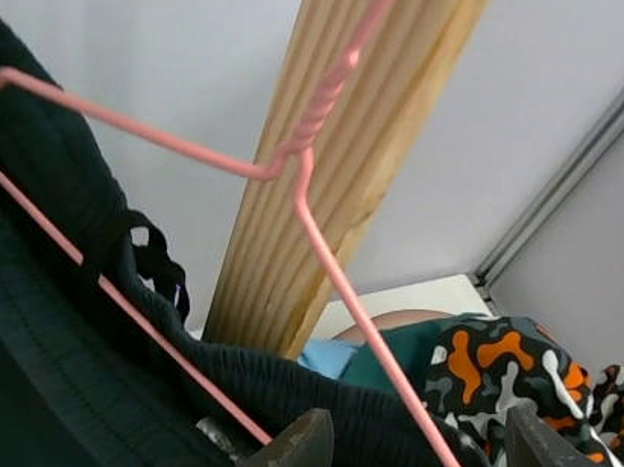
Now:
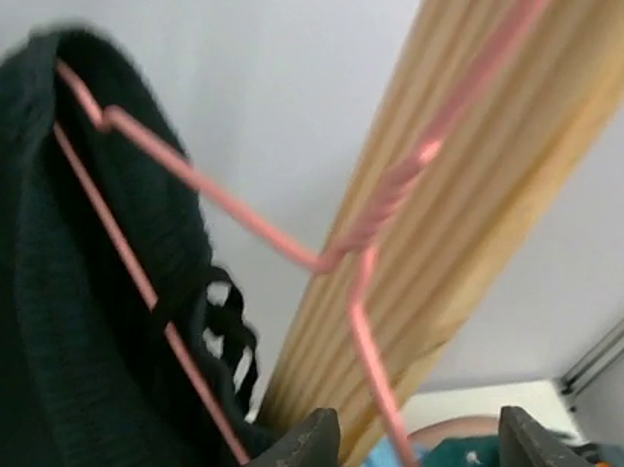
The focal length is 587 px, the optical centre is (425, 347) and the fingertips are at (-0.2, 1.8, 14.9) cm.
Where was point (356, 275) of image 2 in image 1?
[296, 172]
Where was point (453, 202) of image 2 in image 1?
[368, 93]
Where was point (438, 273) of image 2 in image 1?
[361, 154]
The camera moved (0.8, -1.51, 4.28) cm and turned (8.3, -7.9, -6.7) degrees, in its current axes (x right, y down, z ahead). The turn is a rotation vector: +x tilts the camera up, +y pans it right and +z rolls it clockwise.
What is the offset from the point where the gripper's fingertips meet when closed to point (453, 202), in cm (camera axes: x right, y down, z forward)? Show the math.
Same point in image 1: (368, 93)
Lens distortion: small
With the camera's turn undone = (368, 93) rotated by (-8.3, 7.9, 6.7) degrees = (474, 189)
Parallax in x = 474 − 453 = 21 px
Pixels from centre = 474 − 425 = 49 px
Depth = (focal length × move right − pixels from centre × move ahead) ÷ parallax = (587 × 0.8 − 49 × 4.28) ÷ 21 = (469.6 − 209.72) ÷ 21 = 259.88 ÷ 21 = 12.4 cm
Right of the camera = (x − centre x) × depth ÷ focal length = (453 − 425) × 12.4 ÷ 587 = 0.6 cm
Down from the camera = (y − centre y) × depth ÷ focal length = (202 − 347) × 12.4 ÷ 587 = -3.1 cm
From the fingertips = (right, down, depth) − fingertips = (0.6, -3.1, 12.4) − (-0.2, 1.8, 14.9) = (0.8, -4.9, -2.5) cm
Between the fingers? no
